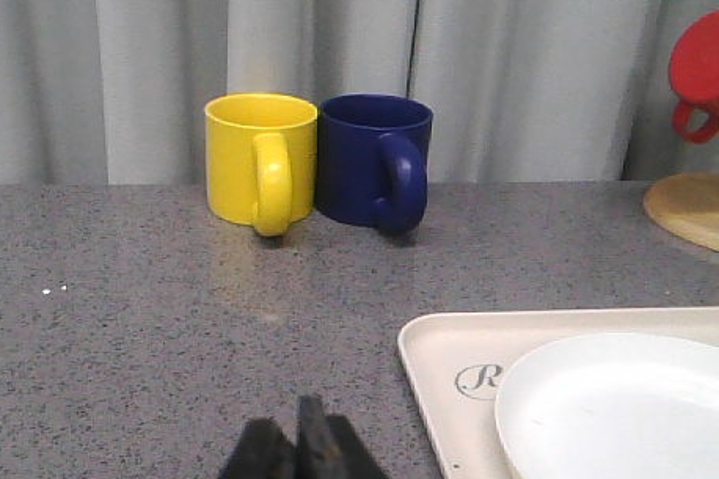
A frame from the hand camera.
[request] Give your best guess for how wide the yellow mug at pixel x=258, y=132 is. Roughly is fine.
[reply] 84mm.
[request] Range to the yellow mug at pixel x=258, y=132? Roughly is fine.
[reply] 558mm.
